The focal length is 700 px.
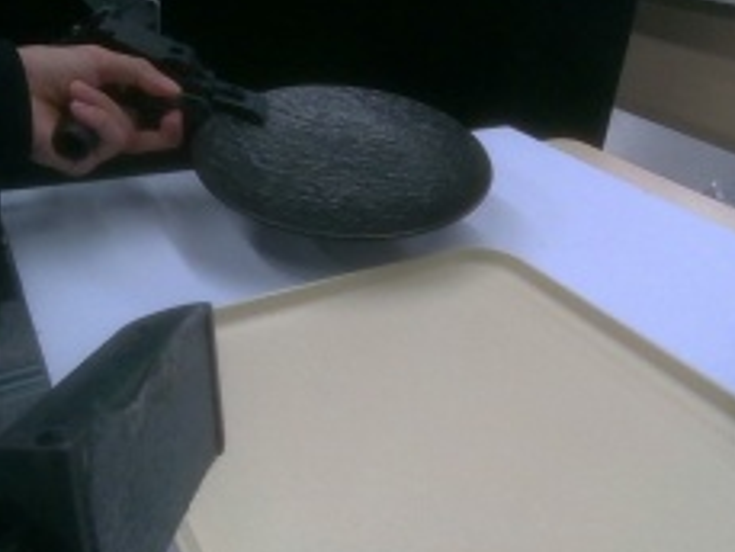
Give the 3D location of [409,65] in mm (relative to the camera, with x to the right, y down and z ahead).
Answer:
(58, -284, 949)

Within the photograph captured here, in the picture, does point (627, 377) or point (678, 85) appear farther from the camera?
point (678, 85)

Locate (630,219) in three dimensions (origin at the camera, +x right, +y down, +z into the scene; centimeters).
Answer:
(21.4, -4.6, 55.2)

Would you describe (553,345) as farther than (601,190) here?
No

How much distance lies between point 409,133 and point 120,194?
0.755 ft

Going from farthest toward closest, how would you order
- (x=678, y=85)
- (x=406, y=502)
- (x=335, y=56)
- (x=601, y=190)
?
(x=678, y=85)
(x=335, y=56)
(x=601, y=190)
(x=406, y=502)

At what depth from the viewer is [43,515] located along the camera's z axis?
0.063 metres

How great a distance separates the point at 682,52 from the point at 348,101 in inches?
41.32

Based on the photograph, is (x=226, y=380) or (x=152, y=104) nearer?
(x=226, y=380)

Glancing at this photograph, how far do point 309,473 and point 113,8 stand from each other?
0.372 m

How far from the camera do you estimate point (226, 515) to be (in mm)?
285

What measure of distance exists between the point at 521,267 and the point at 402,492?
208 millimetres

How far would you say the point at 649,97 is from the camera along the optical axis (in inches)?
56.93

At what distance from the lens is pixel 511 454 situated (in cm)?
31.8

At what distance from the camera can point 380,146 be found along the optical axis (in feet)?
1.818

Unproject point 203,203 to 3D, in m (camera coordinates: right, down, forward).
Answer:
(-0.123, -0.055, 0.544)

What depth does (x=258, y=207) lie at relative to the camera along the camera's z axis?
1.536ft

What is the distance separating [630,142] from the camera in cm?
157.0

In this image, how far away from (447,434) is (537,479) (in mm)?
47

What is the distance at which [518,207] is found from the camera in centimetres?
56.5

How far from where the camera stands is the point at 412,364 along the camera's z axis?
375mm

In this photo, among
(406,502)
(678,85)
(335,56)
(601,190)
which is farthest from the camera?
(678,85)

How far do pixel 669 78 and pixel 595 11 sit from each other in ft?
1.488
